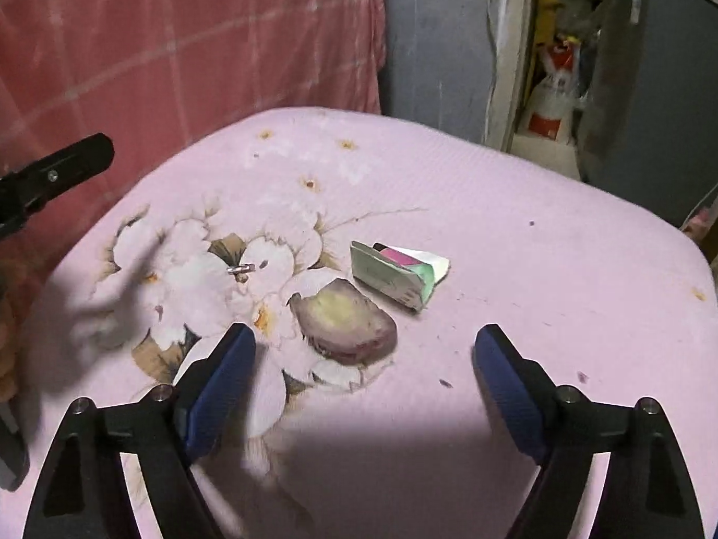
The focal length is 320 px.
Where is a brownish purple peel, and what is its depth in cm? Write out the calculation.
Pixel: (347, 320)
Opposite edges: (309, 296), (382, 358)
Size in pixels = √((382 - 309)² + (358 - 296)²) = 96 px
Physical size ≈ 3.8 cm
Distance = focal length · physical size / size in pixels = 320 · 3.8 / 96 = 12.7 cm
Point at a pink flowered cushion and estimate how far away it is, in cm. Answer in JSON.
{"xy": [548, 268], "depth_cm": 14.7}
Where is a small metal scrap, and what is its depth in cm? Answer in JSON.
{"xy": [241, 268], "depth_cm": 15.3}
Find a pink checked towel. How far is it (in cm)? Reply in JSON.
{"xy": [167, 33], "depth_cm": 19.9}
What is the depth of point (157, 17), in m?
0.181
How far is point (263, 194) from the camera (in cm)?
19.6
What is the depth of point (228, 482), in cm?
7.7
